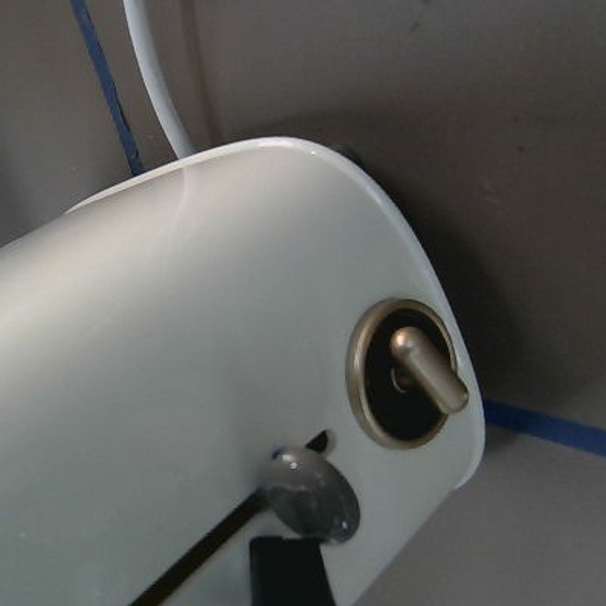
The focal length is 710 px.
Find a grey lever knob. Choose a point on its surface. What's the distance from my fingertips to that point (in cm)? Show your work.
Where the fingertips would meet: at (285, 587), depth ≈ 16.0 cm
Grey lever knob: at (414, 350), depth ≈ 18.3 cm
Ahead = object depth - fingertip depth = 18.3 - 16.0 = 2.3 cm
Right of the fingertips ≈ 3.5 cm
Down from the fingertips ≈ -5.3 cm
Distance = √(ahead² + right² + down²) = √(2.3² + 3.5² + (-5.3)²) = 6.8 cm
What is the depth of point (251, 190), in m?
0.196
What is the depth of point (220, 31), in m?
0.229
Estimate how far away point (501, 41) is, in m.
0.167
